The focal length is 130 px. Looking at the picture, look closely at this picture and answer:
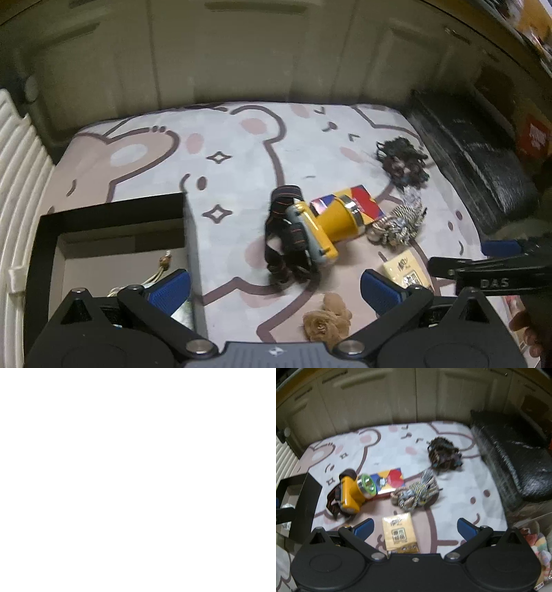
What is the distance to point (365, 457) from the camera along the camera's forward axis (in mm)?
346

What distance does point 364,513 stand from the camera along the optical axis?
257mm

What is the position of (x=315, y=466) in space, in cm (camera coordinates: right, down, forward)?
(-36.2, -7.8, 35.2)

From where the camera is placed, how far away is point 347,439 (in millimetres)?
407

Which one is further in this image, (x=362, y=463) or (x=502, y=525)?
(x=362, y=463)

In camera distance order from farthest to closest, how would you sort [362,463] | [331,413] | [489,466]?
[331,413] → [362,463] → [489,466]

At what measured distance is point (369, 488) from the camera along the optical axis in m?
0.232

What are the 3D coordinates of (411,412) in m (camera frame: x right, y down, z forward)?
(-0.018, -0.273, 0.407)

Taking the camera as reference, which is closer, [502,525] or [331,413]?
[502,525]

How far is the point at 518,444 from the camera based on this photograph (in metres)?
0.256

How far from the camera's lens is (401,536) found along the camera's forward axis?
0.205 metres

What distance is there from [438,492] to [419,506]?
0.177ft

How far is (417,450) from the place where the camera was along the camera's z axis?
0.352m

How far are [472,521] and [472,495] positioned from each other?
0.206 feet

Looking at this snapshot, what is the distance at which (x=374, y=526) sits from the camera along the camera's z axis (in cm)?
24.2

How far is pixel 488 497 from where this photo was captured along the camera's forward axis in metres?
0.271

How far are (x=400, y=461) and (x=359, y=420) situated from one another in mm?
278

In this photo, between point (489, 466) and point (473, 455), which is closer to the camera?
point (489, 466)

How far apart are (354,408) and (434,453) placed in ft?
1.141

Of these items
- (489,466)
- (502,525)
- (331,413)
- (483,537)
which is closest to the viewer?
(483,537)

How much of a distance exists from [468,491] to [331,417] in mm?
555

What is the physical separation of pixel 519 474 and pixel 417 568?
28.6 cm

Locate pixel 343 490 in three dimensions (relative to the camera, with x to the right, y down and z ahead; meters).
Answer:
(-0.148, 0.006, 0.232)
